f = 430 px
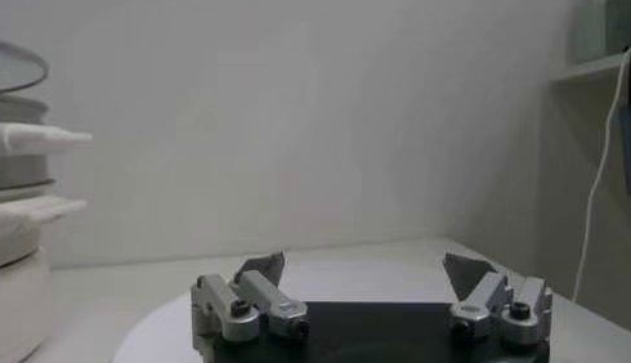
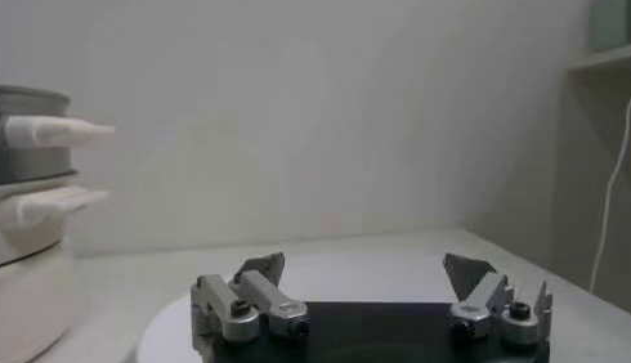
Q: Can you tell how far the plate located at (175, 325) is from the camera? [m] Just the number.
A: 0.336
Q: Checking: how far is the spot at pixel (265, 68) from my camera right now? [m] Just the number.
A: 0.681
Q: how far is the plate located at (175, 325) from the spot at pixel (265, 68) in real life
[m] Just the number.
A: 0.450
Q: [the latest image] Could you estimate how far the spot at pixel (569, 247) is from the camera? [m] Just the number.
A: 0.757
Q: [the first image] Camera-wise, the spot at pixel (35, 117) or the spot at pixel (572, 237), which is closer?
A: spot at pixel (35, 117)
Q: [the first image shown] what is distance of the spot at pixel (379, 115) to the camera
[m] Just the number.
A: 0.709
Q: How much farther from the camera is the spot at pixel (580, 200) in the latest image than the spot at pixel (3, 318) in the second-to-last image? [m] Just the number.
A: 0.416
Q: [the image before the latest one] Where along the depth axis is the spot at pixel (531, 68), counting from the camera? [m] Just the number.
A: 0.731
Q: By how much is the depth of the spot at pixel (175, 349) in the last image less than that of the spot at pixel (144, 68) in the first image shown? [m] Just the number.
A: 0.358
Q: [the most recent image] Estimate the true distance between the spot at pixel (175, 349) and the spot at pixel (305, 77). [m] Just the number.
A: 0.482
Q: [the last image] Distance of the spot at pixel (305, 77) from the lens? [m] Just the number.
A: 0.687
